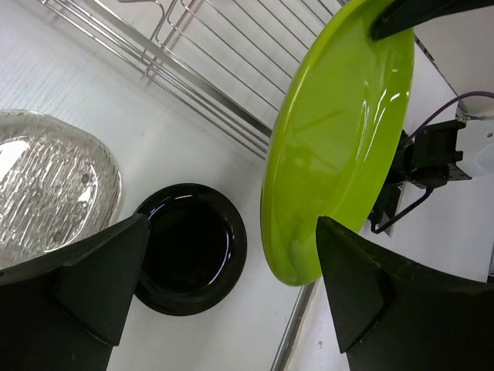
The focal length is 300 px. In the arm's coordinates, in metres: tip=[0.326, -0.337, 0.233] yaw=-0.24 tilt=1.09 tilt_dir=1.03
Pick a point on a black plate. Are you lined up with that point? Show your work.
Black plate: pixel (196, 254)
Where the gripper would land if lowered straight down: (230, 222)
Gap right in the image ≈ 0.064 m (as if seen from straight overhead; perspective puts the point's pixel left of the landing spot)
Gap up in the image ≈ -0.035 m
Image right, in the arm's axes = (cos(yaw), sin(yaw)) = (cos(-0.24), sin(-0.24)) = (0.971, -0.238)
Image up, in the arm's axes = (-sin(yaw), cos(yaw)) = (0.238, 0.971)
Move = gap right · image right + gap up · image up = 0.064 · (0.971, -0.238) + (-0.035) · (0.238, 0.971) = (0.054, -0.049) m
New position = tip + move = (0.326, -0.337) + (0.054, -0.049) = (0.380, -0.386) m
Length of the move = √(0.054² + (-0.049)²) = 0.073 m
Lined up (within 0.02 m)? 0.073 ≥ 0.02, so no
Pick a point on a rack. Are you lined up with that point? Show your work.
Rack: pixel (227, 57)
Where the gripper would land if lowered straight down: (230, 222)
Gap right in the image ≈ 0.103 m
Gap up in the image ≈ 0.225 m
Image right, in the arm's axes = (cos(yaw), sin(yaw)) = (cos(-0.24), sin(-0.24)) = (0.971, -0.238)
Image up, in the arm's axes = (-sin(yaw), cos(yaw)) = (0.238, 0.971)
Move = gap right · image right + gap up · image up = 0.103 · (0.971, -0.238) + 0.225 · (0.238, 0.971) = (0.154, 0.194) m
New position = tip + move = (0.326, -0.337) + (0.154, 0.194) = (0.480, -0.143) m
Length of the move = √(0.154² + 0.194²) = 0.248 m
Lined up (within 0.02 m)? 0.248 ≥ 0.02, so no
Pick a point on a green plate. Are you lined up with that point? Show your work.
Green plate: pixel (338, 127)
Where the gripper would land if lowered straight down: (230, 222)
Gap right in the image ≈ 0.065 m
Gap up in the image ≈ 0.056 m
Image right, in the arm's axes = (cos(yaw), sin(yaw)) = (cos(-0.24), sin(-0.24)) = (0.971, -0.238)
Image up, in the arm's axes = (-sin(yaw), cos(yaw)) = (0.238, 0.971)
Move = gap right · image right + gap up · image up = 0.065 · (0.971, -0.238) + 0.056 · (0.238, 0.971) = (0.076, 0.039) m
New position = tip + move = (0.326, -0.337) + (0.076, 0.039) = (0.402, -0.298) m
Length of the move = √(0.076² + 0.039²) = 0.085 m
Lined up (within 0.02 m)? 0.085 ≥ 0.02, so no
